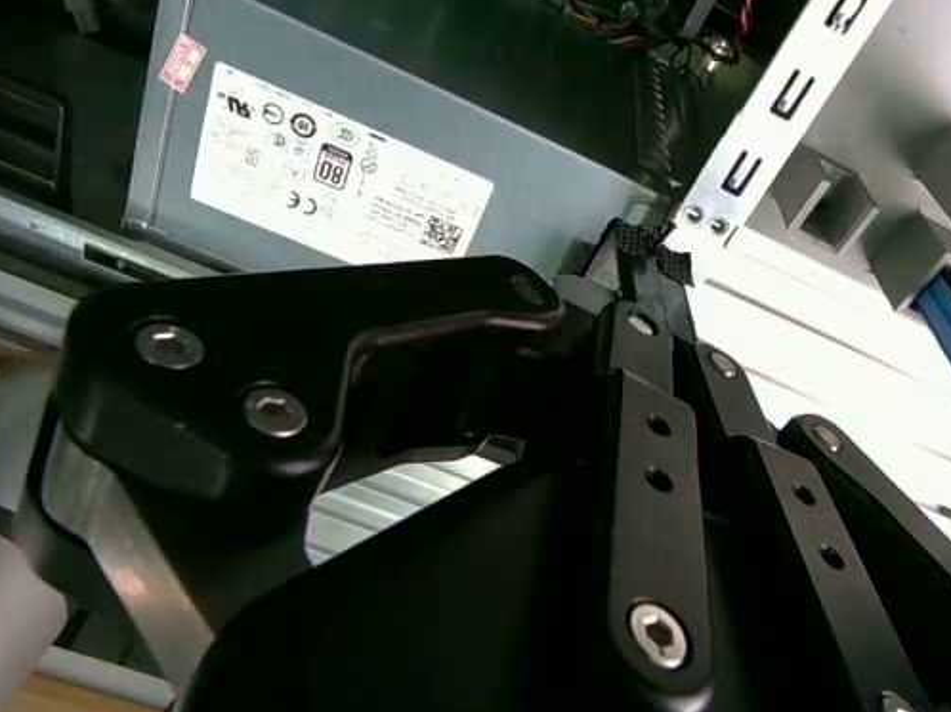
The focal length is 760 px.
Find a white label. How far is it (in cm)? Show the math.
Pixel: (289, 167)
Edges: (202, 128), (468, 245)
Span in the image = sqrt((468 - 202)^2 + (245 - 128)^2) = 291 px
Actual span: about 7.7 cm
Depth = focal length * actual span / span in the image = 760 * 7.7 / 291 = 20.1 cm
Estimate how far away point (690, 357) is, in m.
0.127
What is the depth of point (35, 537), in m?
0.079
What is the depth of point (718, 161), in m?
0.184
